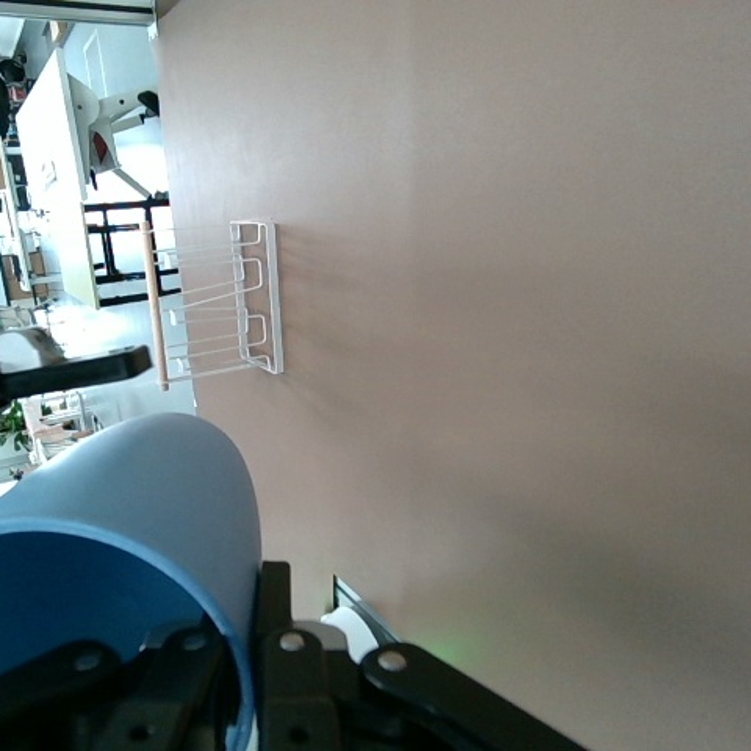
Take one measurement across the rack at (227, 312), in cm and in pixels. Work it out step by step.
Physical size ≈ 26.9 cm
Edge pixels: (208, 230), (216, 372)
Size in the image = √((216 − 208)² + (372 − 230)²) = 142 px
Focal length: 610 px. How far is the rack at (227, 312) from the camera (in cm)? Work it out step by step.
Depth = focal length × physical size / size in the image = 610 × 26.9 / 142 = 115.6 cm
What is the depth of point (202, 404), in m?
1.321
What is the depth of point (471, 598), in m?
0.644
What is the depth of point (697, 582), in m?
0.422
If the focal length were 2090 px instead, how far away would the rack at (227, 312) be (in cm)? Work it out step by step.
Depth = focal length × physical size / size in the image = 2090 × 26.9 / 142 = 395.9 cm
